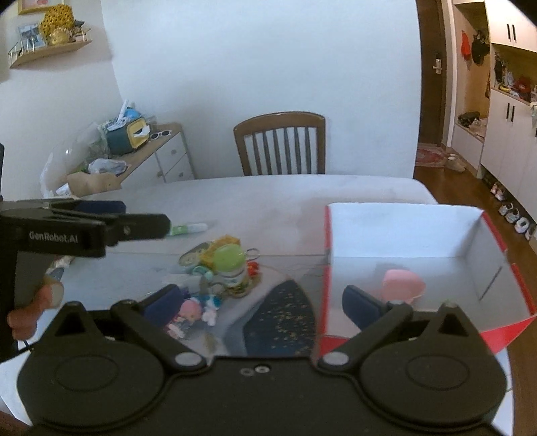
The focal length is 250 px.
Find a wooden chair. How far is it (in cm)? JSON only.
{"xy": [280, 144], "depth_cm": 125.3}
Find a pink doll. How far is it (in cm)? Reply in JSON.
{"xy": [191, 310], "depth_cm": 34.0}
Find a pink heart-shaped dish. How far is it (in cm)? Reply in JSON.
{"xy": [403, 285], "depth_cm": 32.2}
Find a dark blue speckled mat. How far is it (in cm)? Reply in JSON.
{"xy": [282, 319], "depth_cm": 34.4}
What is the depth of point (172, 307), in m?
0.112
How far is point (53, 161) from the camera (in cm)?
73.6
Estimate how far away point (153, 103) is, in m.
1.180
